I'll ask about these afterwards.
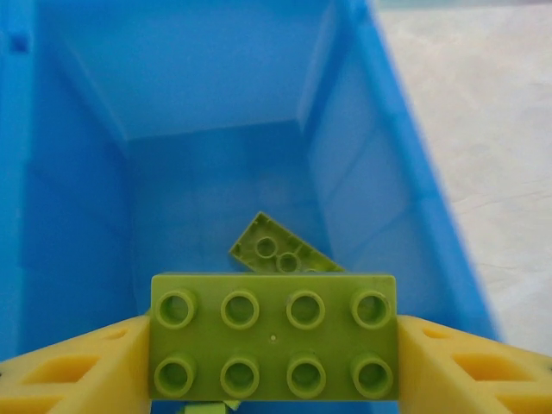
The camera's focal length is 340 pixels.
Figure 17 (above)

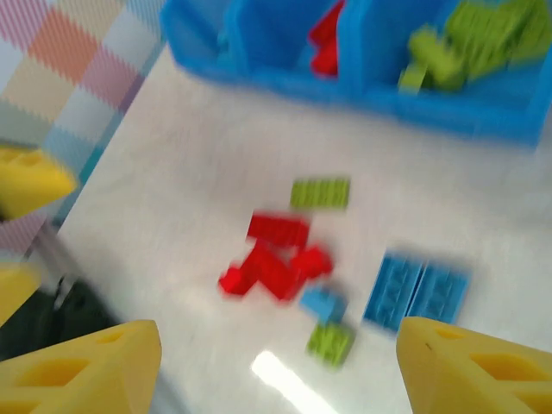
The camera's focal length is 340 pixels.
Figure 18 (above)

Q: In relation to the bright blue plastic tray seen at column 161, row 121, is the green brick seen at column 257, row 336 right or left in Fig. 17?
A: right
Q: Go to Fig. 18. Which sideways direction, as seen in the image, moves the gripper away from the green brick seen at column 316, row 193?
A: left
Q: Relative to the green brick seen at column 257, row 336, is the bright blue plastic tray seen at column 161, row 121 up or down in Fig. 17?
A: up
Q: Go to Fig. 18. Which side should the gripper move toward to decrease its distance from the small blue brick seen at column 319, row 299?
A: right
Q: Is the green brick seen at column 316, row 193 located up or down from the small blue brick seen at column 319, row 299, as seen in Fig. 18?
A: up
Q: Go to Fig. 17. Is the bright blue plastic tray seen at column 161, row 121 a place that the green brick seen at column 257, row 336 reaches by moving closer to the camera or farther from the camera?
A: farther
